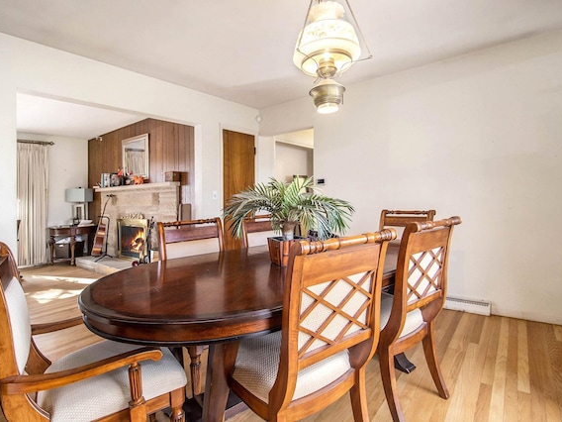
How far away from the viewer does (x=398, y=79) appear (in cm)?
328

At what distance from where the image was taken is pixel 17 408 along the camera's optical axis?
2.71 feet

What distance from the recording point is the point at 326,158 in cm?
384

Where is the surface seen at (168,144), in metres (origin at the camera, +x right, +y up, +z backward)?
(-1.72, 1.02, -4.67)

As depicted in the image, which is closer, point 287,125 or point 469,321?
point 469,321

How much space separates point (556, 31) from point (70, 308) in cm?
512

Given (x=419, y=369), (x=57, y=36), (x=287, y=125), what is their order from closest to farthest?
(x=419, y=369)
(x=57, y=36)
(x=287, y=125)

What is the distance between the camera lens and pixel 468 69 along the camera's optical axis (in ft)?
9.49

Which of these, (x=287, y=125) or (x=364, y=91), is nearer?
(x=364, y=91)

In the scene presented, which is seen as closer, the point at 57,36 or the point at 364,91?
the point at 57,36

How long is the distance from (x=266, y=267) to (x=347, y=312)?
0.61m

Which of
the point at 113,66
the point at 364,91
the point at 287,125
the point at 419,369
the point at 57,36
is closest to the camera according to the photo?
the point at 419,369

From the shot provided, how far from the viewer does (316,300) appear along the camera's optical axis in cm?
96

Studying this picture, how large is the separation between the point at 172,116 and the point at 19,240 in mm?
4213

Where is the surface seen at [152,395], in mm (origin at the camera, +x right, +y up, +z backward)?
(-435, -627, -1035)

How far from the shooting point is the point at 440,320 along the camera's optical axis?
2.72 metres

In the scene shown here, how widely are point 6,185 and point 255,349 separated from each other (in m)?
2.39

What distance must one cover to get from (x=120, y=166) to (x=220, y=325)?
5552mm

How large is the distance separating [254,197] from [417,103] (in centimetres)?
243

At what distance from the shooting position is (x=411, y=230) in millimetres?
1302

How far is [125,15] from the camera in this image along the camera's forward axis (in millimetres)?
2151

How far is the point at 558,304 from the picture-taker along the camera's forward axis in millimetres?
2547

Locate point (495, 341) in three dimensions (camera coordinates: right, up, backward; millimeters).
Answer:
(1610, -979, -2300)
